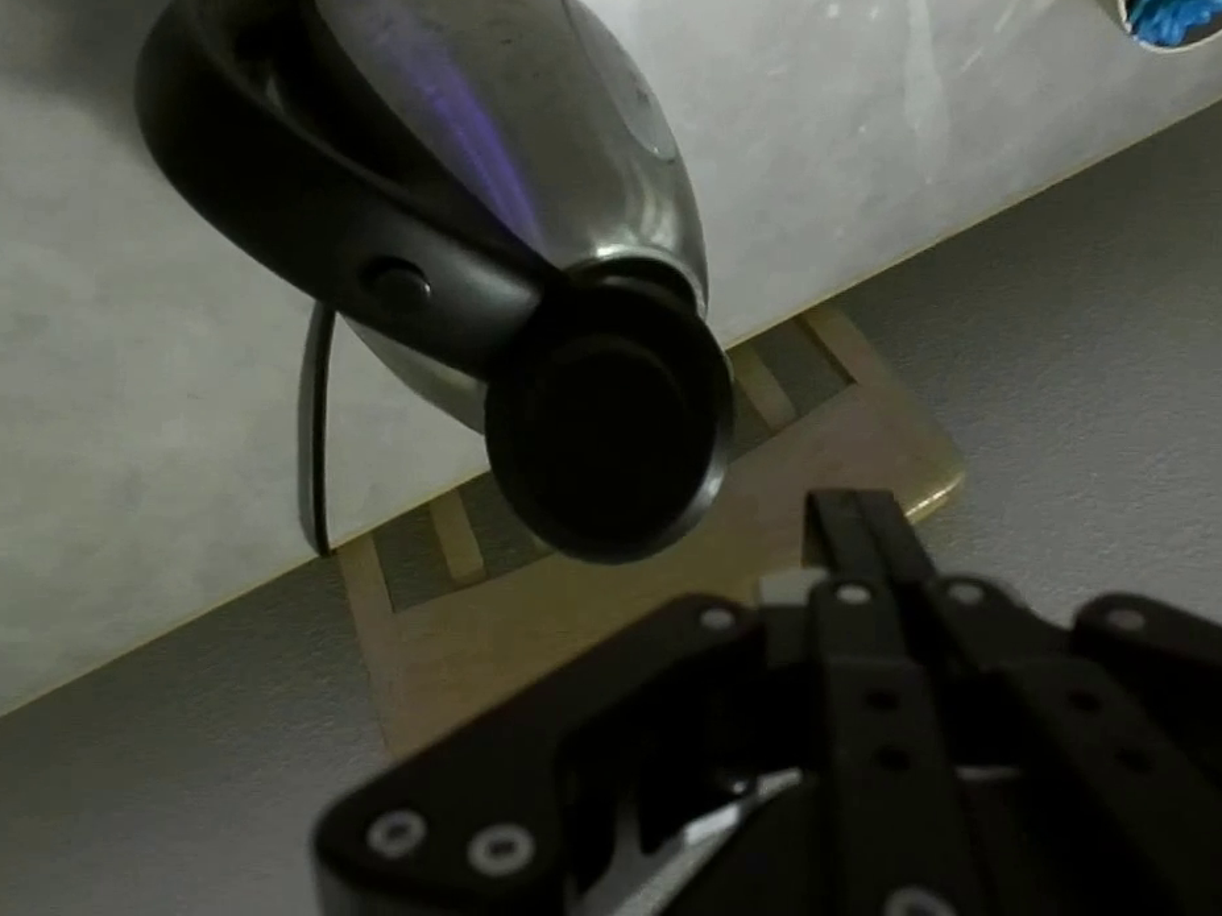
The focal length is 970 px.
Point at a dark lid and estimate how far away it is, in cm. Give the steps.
Position in the image: (609, 410)
Endpoints: (609, 282), (609, 562)
Apparent span = 562 − 282 = 280 px
Physical span ≈ 8.3 cm
Distance from the camera = focal length × physical span / apparent span = 970 × 8.3 / 280 = 28.8 cm
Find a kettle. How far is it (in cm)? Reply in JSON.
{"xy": [404, 127], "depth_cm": 32.3}
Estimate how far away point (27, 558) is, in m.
0.548
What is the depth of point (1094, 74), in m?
0.657
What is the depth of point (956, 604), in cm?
12.5
